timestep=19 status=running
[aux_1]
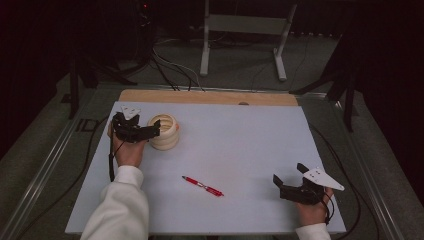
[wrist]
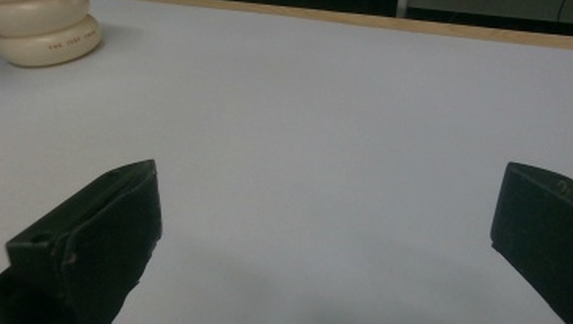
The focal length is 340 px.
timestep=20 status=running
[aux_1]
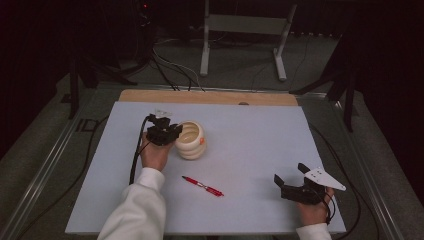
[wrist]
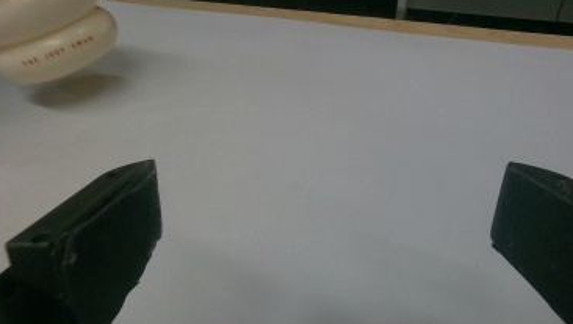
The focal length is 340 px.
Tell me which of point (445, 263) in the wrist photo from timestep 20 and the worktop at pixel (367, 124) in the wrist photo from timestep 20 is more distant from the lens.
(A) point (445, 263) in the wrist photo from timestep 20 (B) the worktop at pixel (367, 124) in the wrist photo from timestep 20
B
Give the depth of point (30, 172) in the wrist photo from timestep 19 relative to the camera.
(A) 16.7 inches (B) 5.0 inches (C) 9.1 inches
C
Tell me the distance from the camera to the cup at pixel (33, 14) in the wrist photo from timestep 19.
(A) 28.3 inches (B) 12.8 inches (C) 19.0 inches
B
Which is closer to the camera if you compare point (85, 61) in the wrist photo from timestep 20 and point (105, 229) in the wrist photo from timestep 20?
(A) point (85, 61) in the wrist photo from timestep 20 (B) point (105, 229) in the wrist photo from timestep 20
B
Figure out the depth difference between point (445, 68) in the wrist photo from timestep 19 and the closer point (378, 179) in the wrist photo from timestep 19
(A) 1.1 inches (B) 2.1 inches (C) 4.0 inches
C
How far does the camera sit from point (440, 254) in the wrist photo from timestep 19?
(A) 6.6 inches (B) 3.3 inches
A
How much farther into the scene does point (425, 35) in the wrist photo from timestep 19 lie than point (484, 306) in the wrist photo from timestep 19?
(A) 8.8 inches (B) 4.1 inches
A
